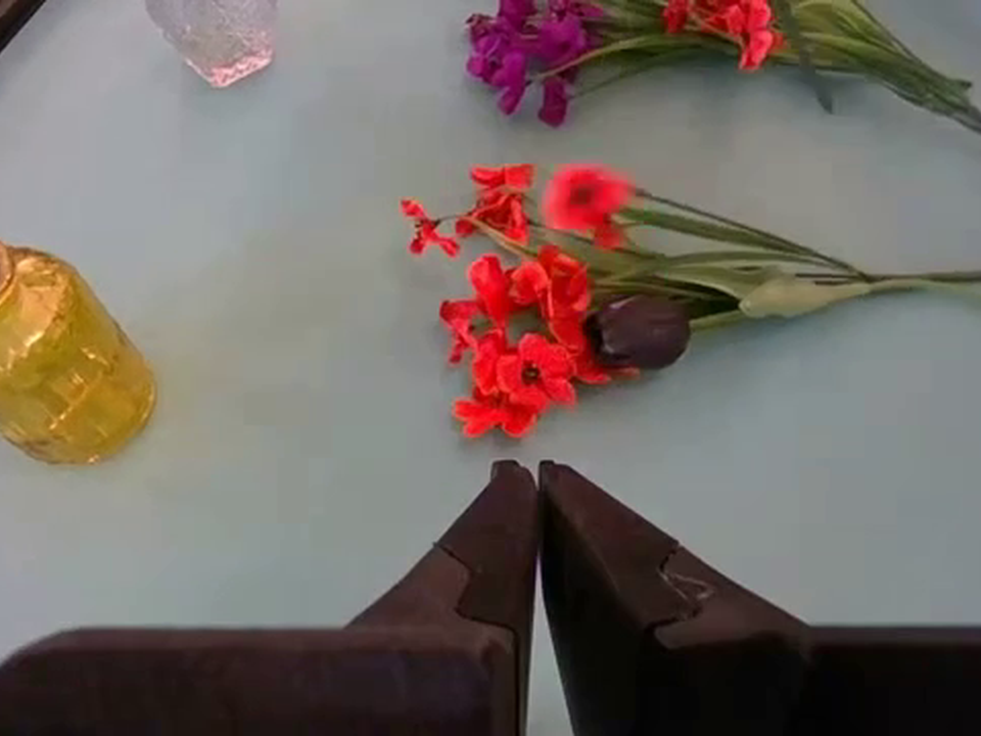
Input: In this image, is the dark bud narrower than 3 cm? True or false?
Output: False
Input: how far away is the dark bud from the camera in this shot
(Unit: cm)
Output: 28.6 cm
